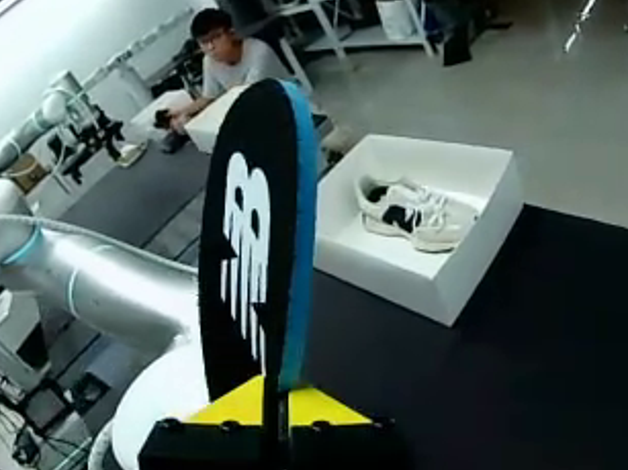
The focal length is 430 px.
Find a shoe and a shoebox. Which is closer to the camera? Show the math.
Shoe: pixel (408, 209), depth: about 82.5 cm
Shoebox: pixel (432, 285), depth: about 60.5 cm
Comparison: 60.5 < 82.5
Closer to the camera: shoebox
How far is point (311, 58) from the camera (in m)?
4.649
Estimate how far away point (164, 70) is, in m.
4.226
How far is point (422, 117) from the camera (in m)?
2.706
